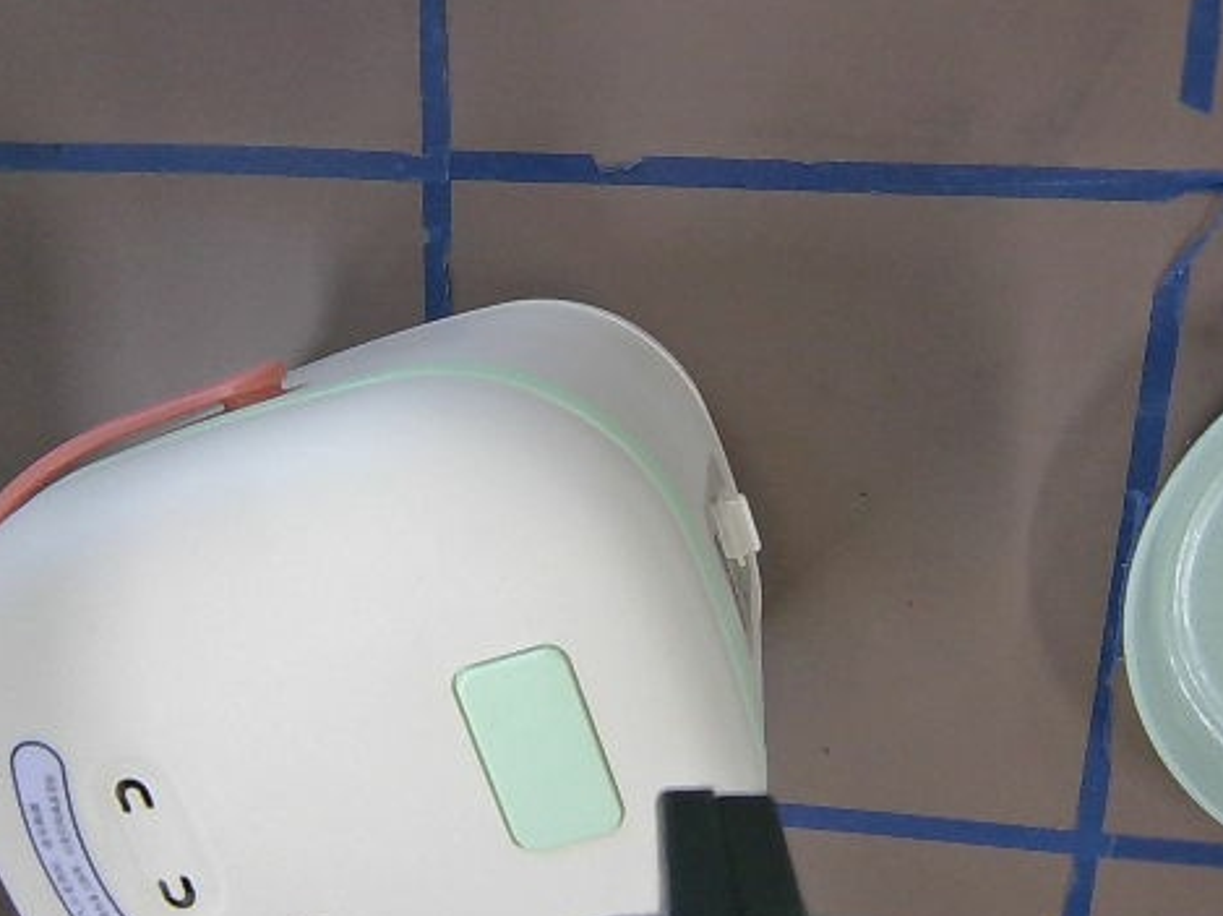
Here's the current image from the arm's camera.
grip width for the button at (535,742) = 25 mm
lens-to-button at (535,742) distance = 254 mm
